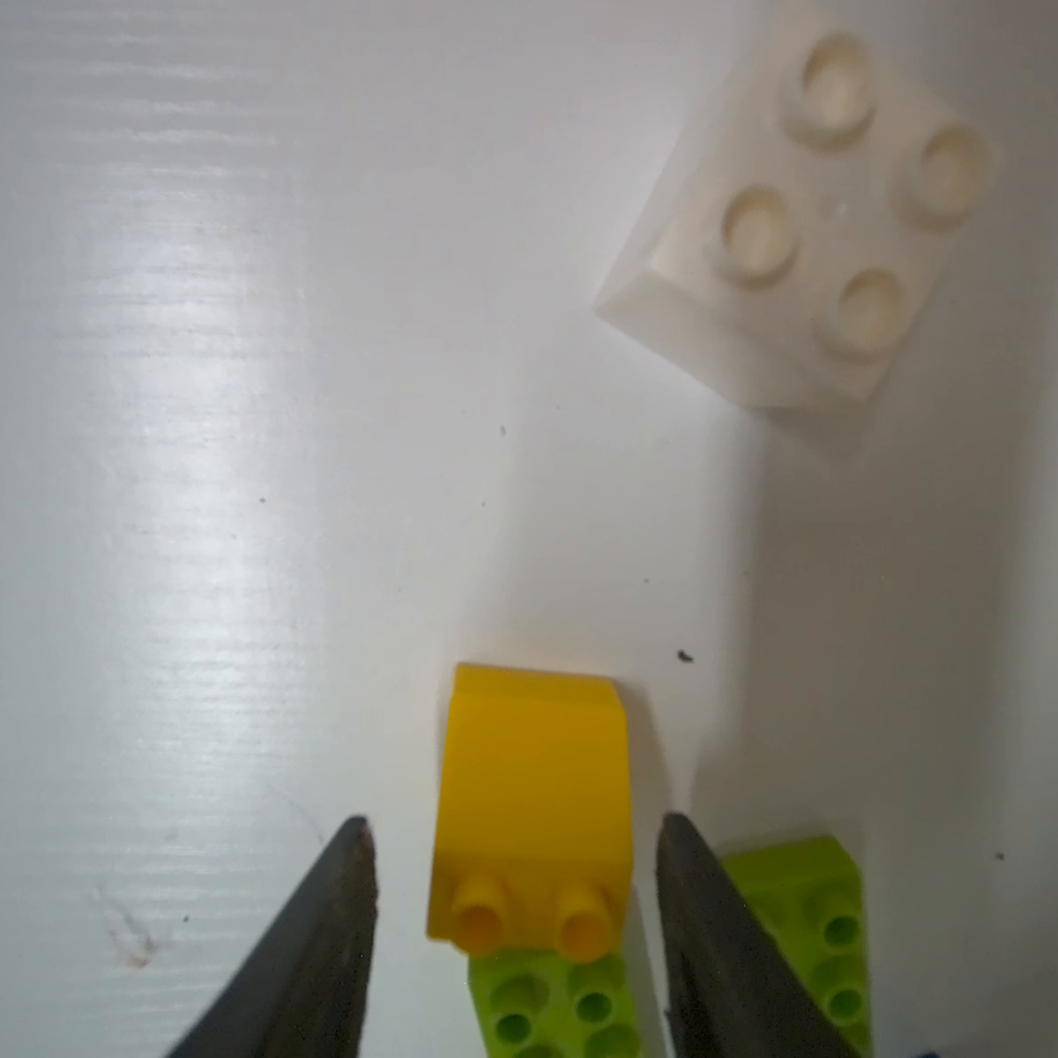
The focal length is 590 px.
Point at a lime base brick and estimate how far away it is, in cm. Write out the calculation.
Location: (553, 1008)
Endpoints: (474, 1003), (633, 1003)
Size in the image = 633 - 474 = 159 px
True size ≈ 3.0 cm
Distance = focal length · true size / size in the image = 590 · 3.0 / 159 = 11.1 cm
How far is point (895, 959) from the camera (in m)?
0.133
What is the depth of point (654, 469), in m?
0.108
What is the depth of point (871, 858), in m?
0.128
